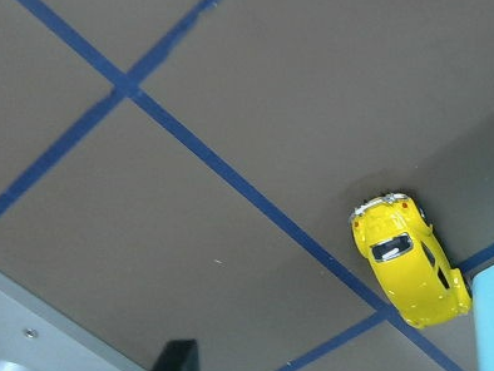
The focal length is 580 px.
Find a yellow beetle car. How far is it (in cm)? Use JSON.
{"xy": [393, 235], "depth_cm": 35.0}
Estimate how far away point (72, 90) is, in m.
0.34
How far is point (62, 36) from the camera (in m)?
0.33
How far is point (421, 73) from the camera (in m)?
0.33
